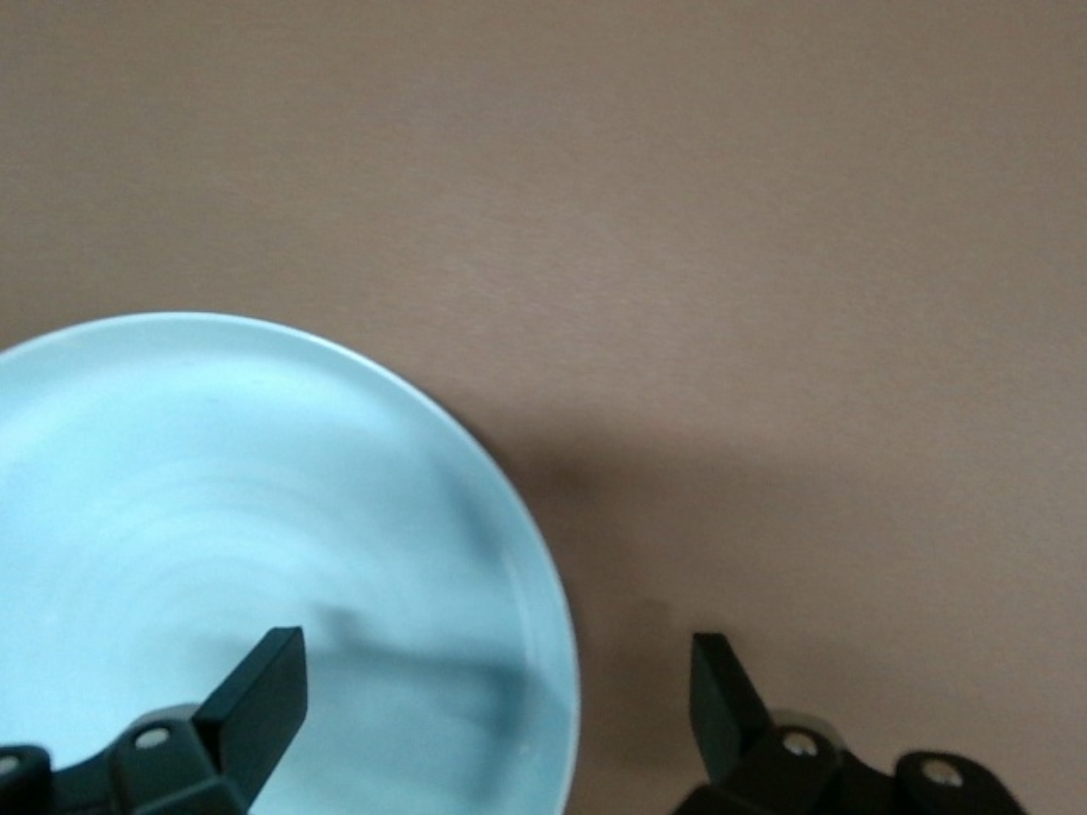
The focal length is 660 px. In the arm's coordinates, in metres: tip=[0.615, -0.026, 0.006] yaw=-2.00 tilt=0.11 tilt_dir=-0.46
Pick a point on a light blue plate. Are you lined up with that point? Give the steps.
Light blue plate: pixel (221, 479)
Going straight down, the gripper lands at: (506, 637)
Gap right in the picture: about -0.073 m
Gap up in the picture: about 0.042 m
Picture right, in the arm's axes = (cos(yaw), sin(yaw)) = (cos(-2.00), sin(-2.00)) = (-0.416, -0.909)
Picture up, in the arm's axes = (-sin(yaw), cos(yaw)) = (0.909, -0.416)
Move = gap right * picture right + gap up * picture up = -0.073 * (-0.416, -0.909) + 0.042 * (0.909, -0.416) = (0.069, 0.049) m
Goal = tip + move = (0.615, -0.026) + (0.069, 0.049) = (0.684, 0.023) m
Distance to move = sqrt(0.069^2 + 0.049^2) = 0.085 m
Lined up (within 0.02 m)? 0.085 >= 0.02, so no
